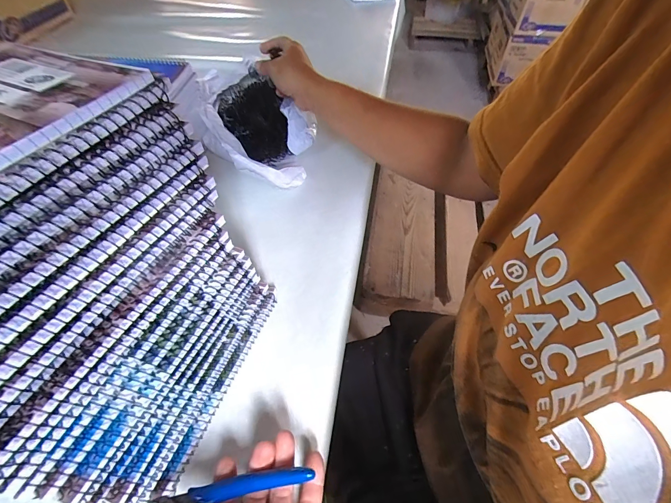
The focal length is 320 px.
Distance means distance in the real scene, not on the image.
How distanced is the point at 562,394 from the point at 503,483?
0.266 ft

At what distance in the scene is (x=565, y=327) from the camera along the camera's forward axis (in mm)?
180

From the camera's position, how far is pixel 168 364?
9.32 inches

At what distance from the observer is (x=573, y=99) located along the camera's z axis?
0.627 feet

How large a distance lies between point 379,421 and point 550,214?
314mm

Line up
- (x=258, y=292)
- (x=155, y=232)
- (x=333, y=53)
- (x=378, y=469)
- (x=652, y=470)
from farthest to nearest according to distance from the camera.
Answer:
(x=333, y=53) > (x=378, y=469) > (x=258, y=292) > (x=155, y=232) > (x=652, y=470)

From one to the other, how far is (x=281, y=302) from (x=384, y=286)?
0.79 m

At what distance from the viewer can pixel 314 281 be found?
374 millimetres

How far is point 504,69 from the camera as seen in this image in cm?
191.8

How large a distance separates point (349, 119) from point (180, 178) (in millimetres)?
251

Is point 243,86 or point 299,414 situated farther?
point 243,86

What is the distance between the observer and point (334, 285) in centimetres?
37.0

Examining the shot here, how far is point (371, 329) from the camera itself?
121.1cm

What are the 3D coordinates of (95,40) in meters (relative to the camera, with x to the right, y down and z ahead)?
(-0.669, -0.589, 0.895)

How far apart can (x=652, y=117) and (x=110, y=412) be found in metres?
0.35

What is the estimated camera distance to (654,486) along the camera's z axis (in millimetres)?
131

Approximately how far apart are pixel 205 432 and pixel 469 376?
0.740 ft

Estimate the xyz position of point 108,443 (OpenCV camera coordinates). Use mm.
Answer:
(-146, 123, 206)

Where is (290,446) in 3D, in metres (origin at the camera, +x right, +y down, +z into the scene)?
(-0.034, 0.148, 0.243)

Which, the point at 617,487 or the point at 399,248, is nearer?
the point at 617,487

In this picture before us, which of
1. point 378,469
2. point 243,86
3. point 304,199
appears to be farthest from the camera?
point 243,86

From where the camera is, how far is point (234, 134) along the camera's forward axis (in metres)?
0.48

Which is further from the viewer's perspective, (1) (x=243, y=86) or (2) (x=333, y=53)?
(2) (x=333, y=53)
